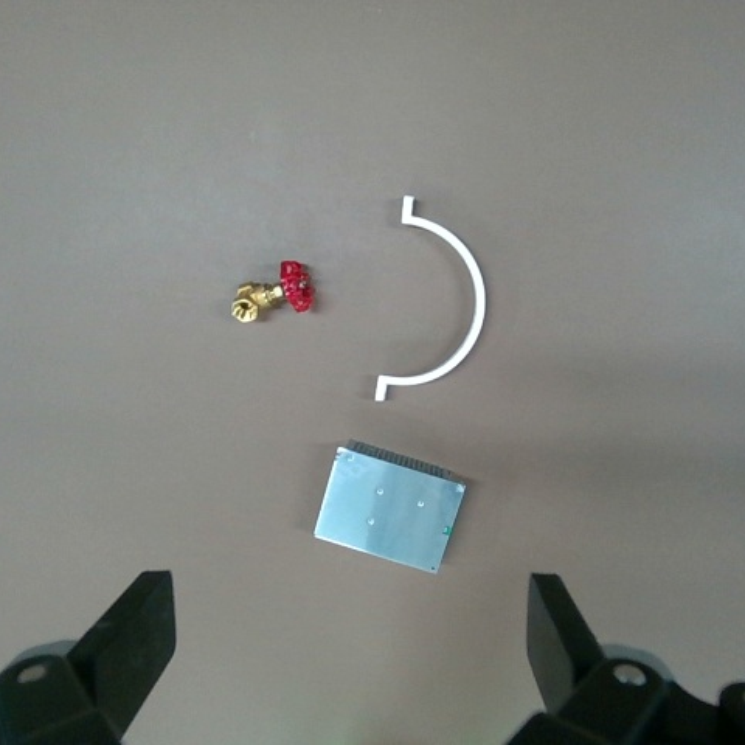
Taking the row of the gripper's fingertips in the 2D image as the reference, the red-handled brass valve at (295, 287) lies above it.
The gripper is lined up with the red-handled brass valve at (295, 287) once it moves 7.7 cm to the left and 11.2 cm up.
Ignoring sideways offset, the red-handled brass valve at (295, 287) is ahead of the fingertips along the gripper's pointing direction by 40.9 cm.
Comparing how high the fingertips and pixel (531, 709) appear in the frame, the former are higher.
